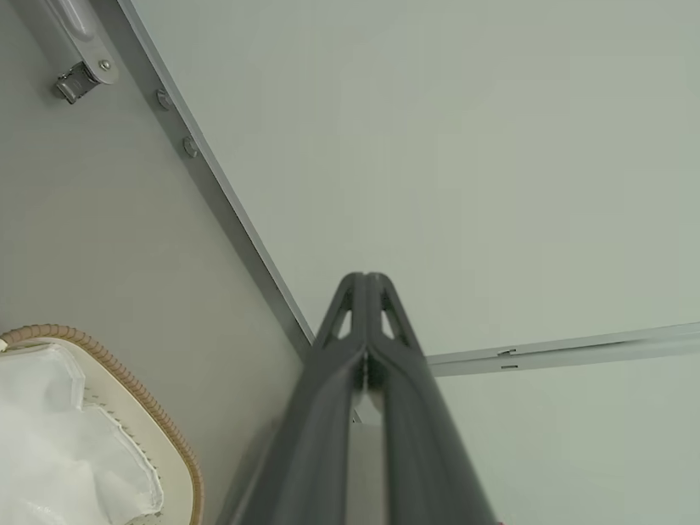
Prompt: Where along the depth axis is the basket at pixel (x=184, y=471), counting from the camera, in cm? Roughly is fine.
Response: 45 cm

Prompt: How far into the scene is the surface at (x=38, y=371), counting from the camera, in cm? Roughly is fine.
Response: 35 cm

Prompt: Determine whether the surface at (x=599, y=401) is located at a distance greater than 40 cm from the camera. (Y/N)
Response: Y

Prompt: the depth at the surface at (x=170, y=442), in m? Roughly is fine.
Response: 0.44 m

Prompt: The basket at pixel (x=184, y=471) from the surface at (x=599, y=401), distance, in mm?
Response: 831 mm

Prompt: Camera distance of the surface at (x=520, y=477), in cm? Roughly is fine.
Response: 107 cm

